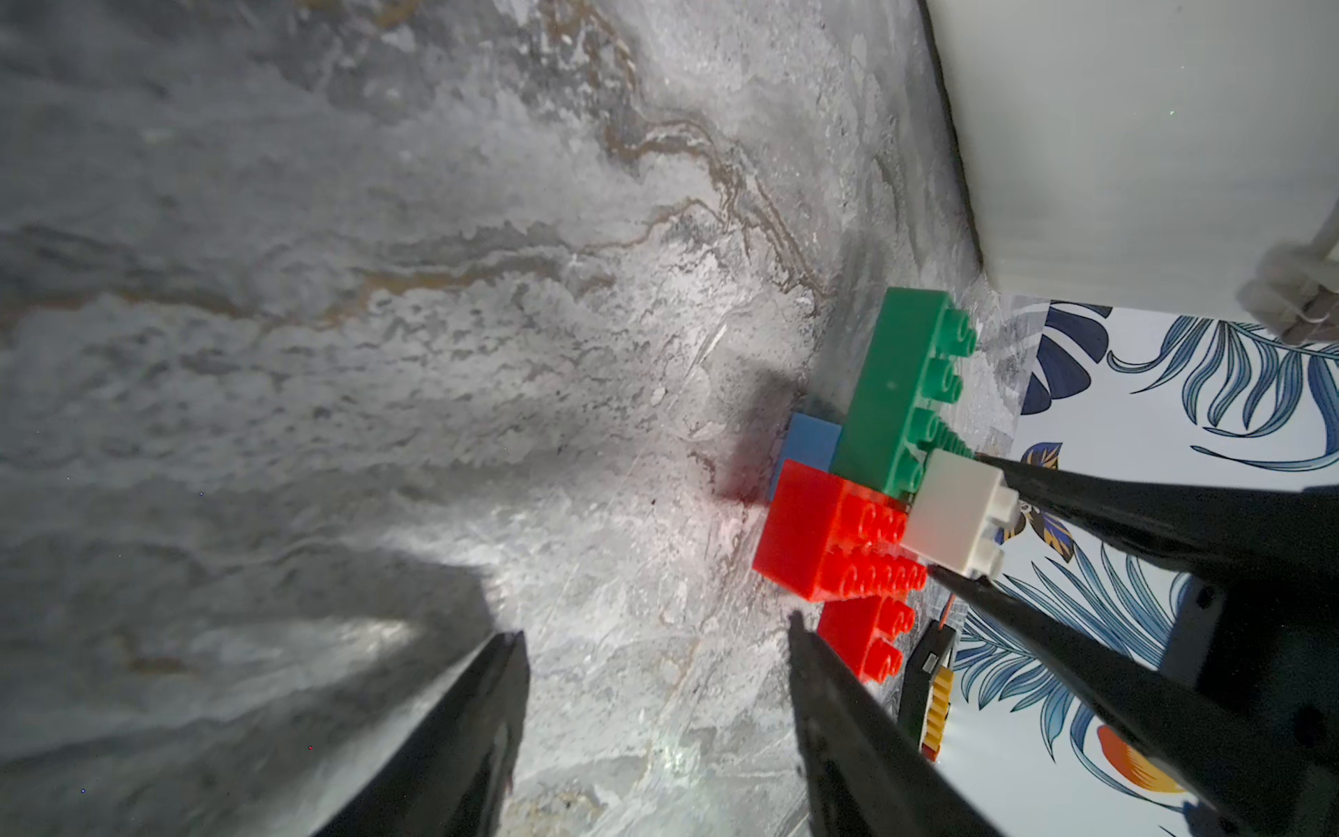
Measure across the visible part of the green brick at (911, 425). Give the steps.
Real span: about 6.1 cm
Edge pixels: (889, 495), (951, 302)
Span in pixels = sqrt((951 - 889)^2 + (495 - 302)^2) = 203 px
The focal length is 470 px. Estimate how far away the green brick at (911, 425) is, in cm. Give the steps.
Depth = focal length * real span / span in pixels = 470 * 6.1 / 203 = 14.1 cm
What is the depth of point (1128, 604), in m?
0.52
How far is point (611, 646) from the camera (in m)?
0.13
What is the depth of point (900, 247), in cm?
21.0
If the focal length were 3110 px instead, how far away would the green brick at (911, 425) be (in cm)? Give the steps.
Depth = focal length * real span / span in pixels = 3110 * 6.1 / 203 = 93.5 cm
